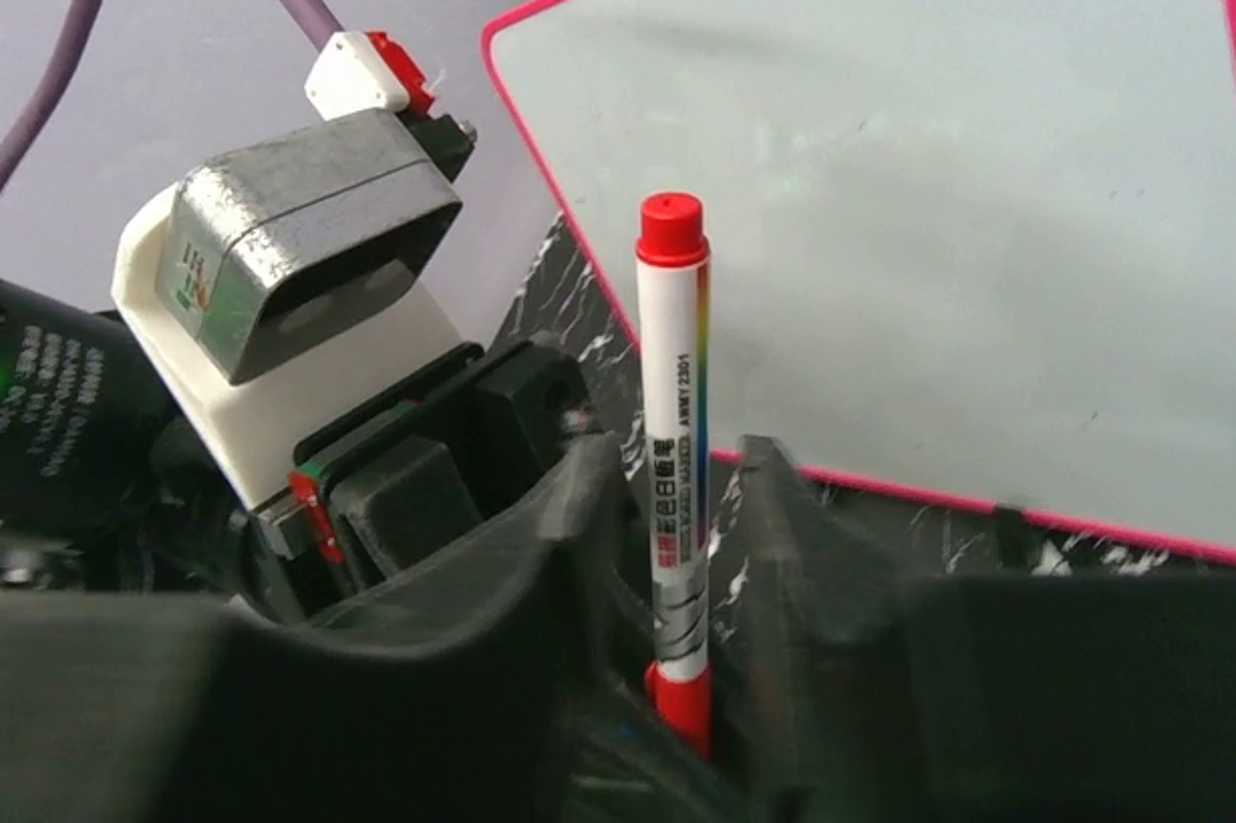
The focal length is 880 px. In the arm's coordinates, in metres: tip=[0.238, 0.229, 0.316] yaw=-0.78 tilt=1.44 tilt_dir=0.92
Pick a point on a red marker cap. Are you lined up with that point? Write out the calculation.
Red marker cap: pixel (671, 244)
Spot straight below the gripper: (678, 452)
Gap right in the picture ≈ 0.026 m
Gap up in the picture ≈ 0.016 m
Picture right, in the arm's axes = (cos(yaw), sin(yaw)) = (cos(-0.78), sin(-0.78)) = (0.711, -0.703)
Picture up, in the arm's axes = (-sin(yaw), cos(yaw)) = (0.703, 0.711)
Move = gap right × picture right + gap up × picture up = 0.026 × (0.711, -0.703) + 0.016 × (0.703, 0.711) = (0.030, -0.007) m
New position = tip + move = (0.238, 0.229) + (0.030, -0.007) = (0.268, 0.222) m
Length of the move = √(0.030² + (-0.007)²) = 0.031 m
Lined up (within 0.02 m)? 0.031 ≥ 0.02, so no
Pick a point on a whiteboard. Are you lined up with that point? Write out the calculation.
Whiteboard: pixel (927, 59)
Spot straight below the gripper: (678, 452)
Gap right in the picture ≈ 0.009 m
Gap up in the picture ≈ 0.168 m
Picture right, in the arm's axes = (cos(yaw), sin(yaw)) = (cos(-0.78), sin(-0.78)) = (0.711, -0.703)
Picture up, in the arm's axes = (-sin(yaw), cos(yaw)) = (0.703, 0.711)
Move = gap right × picture right + gap up × picture up = 0.009 × (0.711, -0.703) + 0.168 × (0.703, 0.711) = (0.125, 0.113) m
New position = tip + move = (0.238, 0.229) + (0.125, 0.113) = (0.363, 0.342) m
Length of the move = √(0.125² + 0.113²) = 0.169 m
Lined up (within 0.02 m)? 0.169 ≥ 0.02, so no
